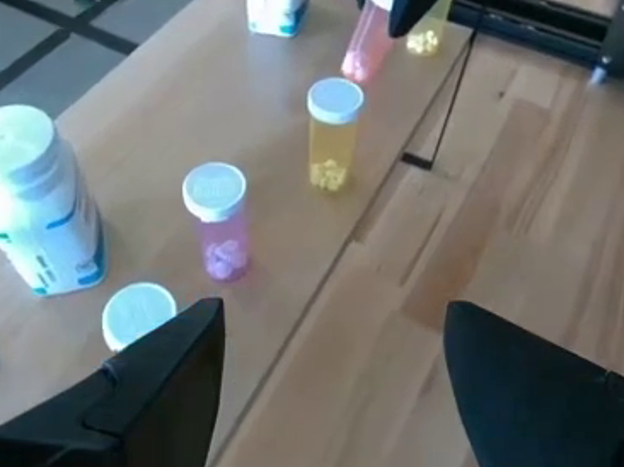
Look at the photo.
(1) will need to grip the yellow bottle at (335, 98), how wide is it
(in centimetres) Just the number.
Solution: 2.4
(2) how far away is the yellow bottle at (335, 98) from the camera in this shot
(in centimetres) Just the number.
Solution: 26.7
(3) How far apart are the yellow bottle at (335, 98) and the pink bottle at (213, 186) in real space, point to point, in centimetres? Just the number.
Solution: 7.8
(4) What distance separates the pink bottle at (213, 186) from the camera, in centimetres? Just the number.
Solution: 23.4
